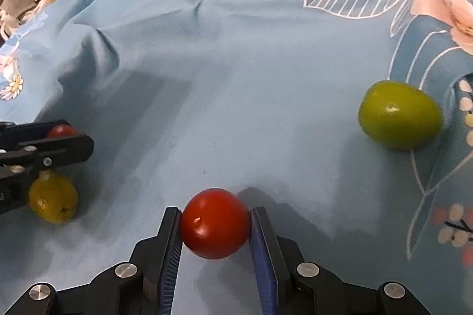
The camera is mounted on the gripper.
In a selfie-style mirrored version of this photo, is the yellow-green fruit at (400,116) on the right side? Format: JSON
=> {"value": "no"}
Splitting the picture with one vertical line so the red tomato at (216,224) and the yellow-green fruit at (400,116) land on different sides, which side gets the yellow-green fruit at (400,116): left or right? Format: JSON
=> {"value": "right"}
